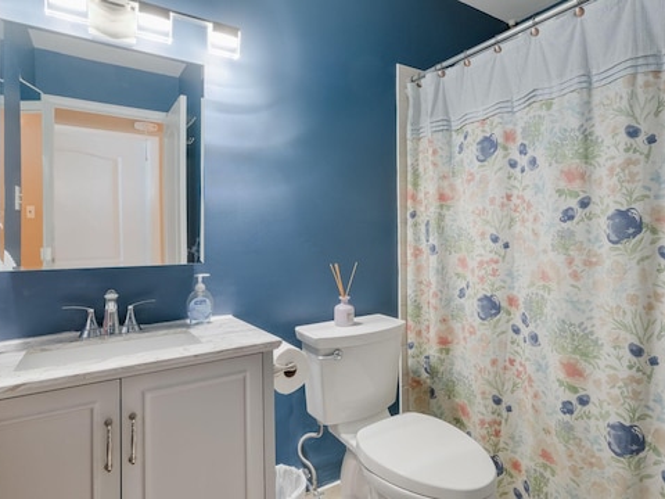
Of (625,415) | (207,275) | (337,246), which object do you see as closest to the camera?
(625,415)

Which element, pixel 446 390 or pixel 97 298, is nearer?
pixel 97 298

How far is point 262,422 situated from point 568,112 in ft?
4.61

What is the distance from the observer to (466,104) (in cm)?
169

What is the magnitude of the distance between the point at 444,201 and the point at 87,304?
1.46 meters

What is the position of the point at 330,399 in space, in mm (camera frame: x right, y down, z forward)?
(-4, 591, 1552)

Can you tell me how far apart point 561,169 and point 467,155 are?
0.45 metres

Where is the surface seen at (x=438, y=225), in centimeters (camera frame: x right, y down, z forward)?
(50, -11, 183)

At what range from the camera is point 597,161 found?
1225 millimetres

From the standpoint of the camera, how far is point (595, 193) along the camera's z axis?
1237mm

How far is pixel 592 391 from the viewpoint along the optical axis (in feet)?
4.09

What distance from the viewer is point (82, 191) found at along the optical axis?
51.6 inches

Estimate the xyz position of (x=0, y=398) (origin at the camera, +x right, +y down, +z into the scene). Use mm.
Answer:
(-696, 314, 875)

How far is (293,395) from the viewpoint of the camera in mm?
1703

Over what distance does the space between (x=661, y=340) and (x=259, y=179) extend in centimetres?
146

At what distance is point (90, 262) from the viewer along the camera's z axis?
1.32 metres

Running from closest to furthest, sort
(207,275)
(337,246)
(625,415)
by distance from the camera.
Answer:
(625,415) → (207,275) → (337,246)

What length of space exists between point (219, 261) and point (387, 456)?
918 mm

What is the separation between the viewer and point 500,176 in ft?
5.05

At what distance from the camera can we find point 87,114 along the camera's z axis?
1327 millimetres

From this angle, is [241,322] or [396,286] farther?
[396,286]

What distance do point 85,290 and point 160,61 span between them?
2.68ft
